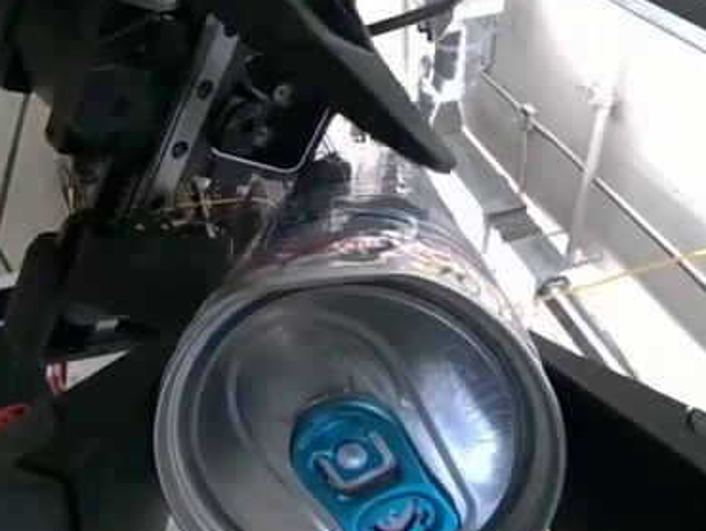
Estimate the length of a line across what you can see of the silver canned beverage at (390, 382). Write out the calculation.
Physical size ≈ 5.3 cm
Edges: (175, 517), (510, 308)
Size in pixels = √((510 − 175)² + (517 − 308)²) = 395 px
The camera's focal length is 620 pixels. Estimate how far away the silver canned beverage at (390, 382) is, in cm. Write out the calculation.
Depth = focal length × physical size / size in pixels = 620 × 5.3 / 395 = 8.3 cm
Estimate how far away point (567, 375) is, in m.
0.086
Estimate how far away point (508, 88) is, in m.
3.063
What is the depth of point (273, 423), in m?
0.085
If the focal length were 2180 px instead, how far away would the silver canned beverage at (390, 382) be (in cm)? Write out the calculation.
Depth = focal length × physical size / size in pixels = 2180 × 5.3 / 395 = 29.3 cm
